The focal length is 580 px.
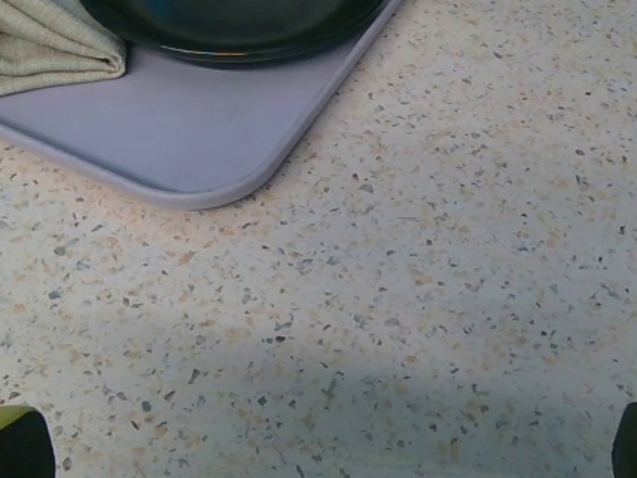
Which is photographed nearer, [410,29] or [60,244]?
[60,244]

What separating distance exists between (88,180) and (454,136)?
5.67 inches

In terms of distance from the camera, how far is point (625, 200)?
0.716 ft

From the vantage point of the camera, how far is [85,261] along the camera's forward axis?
0.196 meters

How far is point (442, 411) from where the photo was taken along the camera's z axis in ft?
0.554

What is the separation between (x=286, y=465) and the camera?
159 mm

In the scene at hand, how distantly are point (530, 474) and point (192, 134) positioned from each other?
165 millimetres

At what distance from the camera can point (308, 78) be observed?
0.248m

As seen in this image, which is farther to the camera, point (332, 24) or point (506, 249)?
point (332, 24)

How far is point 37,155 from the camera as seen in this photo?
0.734 ft

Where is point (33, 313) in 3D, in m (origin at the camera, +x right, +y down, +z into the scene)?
(-0.089, 0.023, 0.184)

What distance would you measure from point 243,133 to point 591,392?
0.152 m

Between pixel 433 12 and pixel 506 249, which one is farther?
pixel 433 12

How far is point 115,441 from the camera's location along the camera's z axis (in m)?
0.162

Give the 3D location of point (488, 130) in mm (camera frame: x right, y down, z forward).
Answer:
(71, -45, 239)

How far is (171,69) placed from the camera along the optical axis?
9.83 inches

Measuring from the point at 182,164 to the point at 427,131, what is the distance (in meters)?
0.099

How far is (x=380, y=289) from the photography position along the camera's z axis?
0.193 m

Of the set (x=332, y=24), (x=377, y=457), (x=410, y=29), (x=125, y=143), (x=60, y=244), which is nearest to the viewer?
(x=377, y=457)

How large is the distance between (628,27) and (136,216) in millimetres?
255

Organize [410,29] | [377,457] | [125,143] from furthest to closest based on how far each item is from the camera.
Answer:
[410,29], [125,143], [377,457]

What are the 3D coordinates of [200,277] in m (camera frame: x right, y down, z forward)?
(-0.039, 0.013, 0.194)

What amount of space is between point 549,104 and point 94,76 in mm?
195
